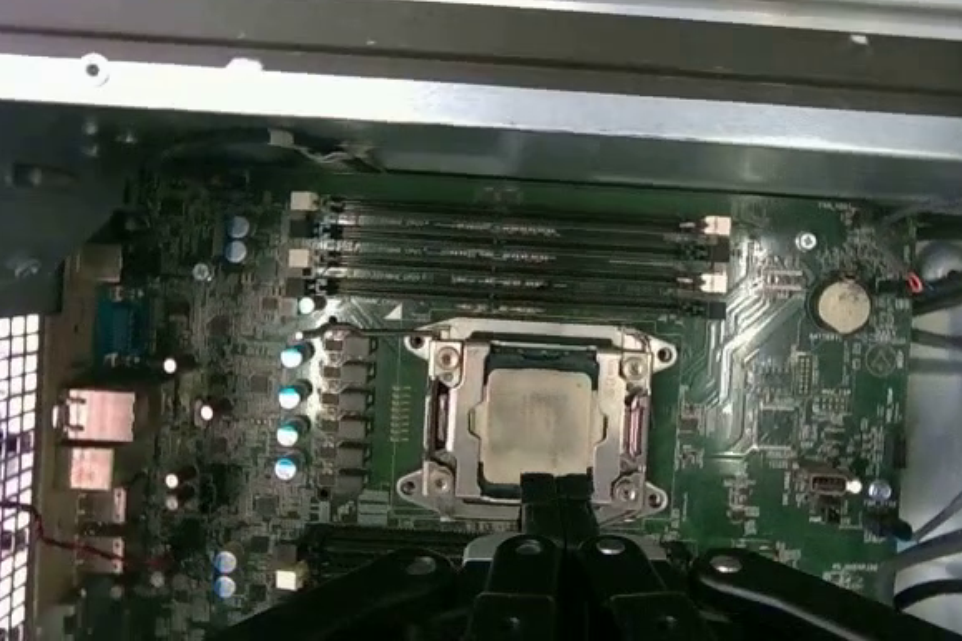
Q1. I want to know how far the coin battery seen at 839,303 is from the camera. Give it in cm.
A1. It's about 24.7 centimetres away.

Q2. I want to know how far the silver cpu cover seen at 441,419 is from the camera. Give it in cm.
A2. It's about 24.4 centimetres away.

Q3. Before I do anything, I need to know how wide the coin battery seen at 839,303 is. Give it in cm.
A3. 2.3 centimetres, roughly.

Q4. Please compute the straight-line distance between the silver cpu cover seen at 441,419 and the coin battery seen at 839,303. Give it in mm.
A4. Close to 155 millimetres.

